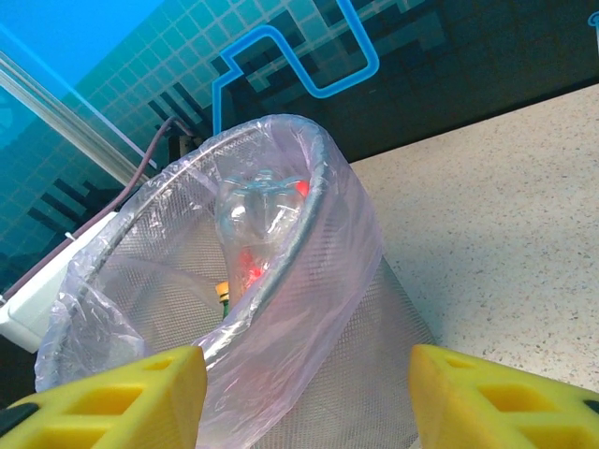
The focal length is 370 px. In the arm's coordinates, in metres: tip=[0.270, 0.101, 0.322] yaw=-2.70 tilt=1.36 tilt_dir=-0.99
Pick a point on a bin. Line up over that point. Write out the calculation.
Bin: at (309, 281)
Going straight down, the gripper lands: below the picture
Error right in the picture ≈ -0.031 m
Error up in the picture ≈ 0.080 m
Picture right, in the arm's axes = (cos(yaw), sin(yaw)) = (cos(-2.70), sin(-2.70)) = (-0.904, -0.427)
Picture up, in the arm's axes = (-sin(yaw), cos(yaw)) = (0.427, -0.904)
Move = error right * picture right + error up * picture up = -0.031 * (-0.904, -0.427) + 0.080 * (0.427, -0.904) = (0.062, -0.059) m
Target = tip + move = (0.270, 0.101) + (0.062, -0.059) = (0.332, 0.042) m
Distance to move = sqrt(0.062^2 + (-0.059)^2) = 0.086 m
Already lined up (within 0.02 m)? 0.086 >= 0.02, so no
